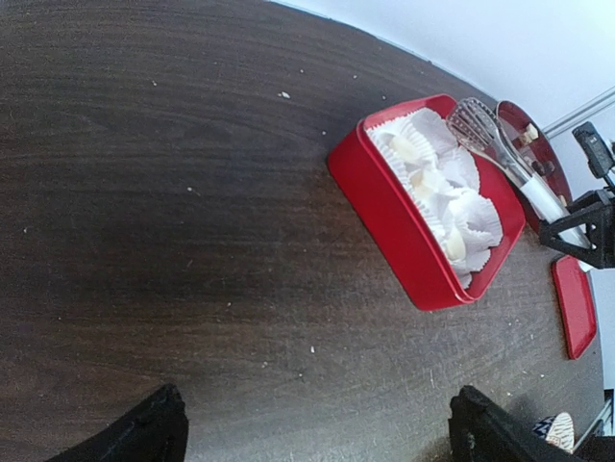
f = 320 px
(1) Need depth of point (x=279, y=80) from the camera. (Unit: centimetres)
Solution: 30.2 cm
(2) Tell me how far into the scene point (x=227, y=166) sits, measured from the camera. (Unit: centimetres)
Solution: 24.9 cm
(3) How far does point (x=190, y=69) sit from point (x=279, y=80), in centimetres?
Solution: 9.0 cm
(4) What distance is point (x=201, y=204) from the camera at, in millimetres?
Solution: 231 mm
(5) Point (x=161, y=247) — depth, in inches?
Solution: 8.2 in
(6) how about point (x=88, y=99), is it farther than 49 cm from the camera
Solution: no
